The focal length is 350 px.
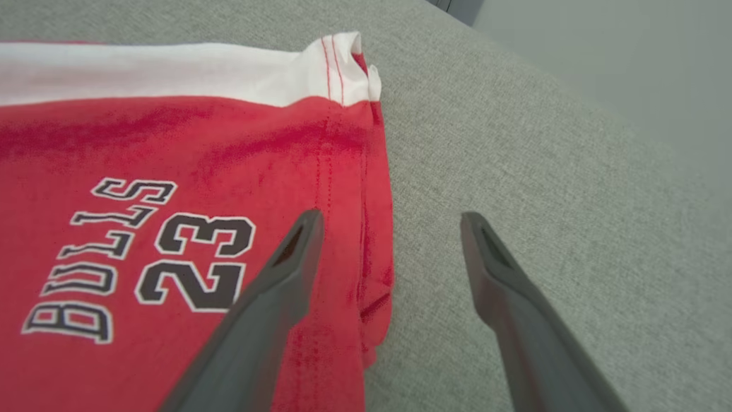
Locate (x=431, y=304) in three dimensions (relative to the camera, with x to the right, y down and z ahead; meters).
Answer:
(0.026, 0.038, 0.135)

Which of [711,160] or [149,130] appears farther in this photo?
[711,160]

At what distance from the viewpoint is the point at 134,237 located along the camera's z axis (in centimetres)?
11.9

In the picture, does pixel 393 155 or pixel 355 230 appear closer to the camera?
pixel 355 230

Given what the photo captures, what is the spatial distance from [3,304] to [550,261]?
19.6 cm

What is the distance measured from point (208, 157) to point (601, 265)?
173 millimetres

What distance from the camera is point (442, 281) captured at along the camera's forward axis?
0.139 meters

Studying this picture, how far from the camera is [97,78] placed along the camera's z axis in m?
0.134

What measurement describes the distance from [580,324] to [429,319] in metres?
0.064

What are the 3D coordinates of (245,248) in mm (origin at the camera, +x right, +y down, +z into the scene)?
(-41, 15, 122)

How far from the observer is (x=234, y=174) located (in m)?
0.134

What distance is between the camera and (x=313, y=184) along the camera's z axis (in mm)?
135

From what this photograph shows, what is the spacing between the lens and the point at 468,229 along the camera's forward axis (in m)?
0.099

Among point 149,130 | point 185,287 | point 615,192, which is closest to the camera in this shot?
point 185,287

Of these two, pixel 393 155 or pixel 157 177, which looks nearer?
pixel 157 177

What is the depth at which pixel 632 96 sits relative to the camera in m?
0.436

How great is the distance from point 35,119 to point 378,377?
15.4 centimetres

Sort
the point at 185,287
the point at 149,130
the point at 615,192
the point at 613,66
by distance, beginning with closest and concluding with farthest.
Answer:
the point at 185,287, the point at 149,130, the point at 615,192, the point at 613,66

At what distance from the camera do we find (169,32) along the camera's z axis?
168 mm

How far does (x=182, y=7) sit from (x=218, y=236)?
0.433 ft

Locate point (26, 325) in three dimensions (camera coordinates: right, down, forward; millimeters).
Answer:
(-100, 35, 104)

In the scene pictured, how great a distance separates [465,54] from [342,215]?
131 millimetres

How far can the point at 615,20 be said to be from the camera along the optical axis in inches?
14.99
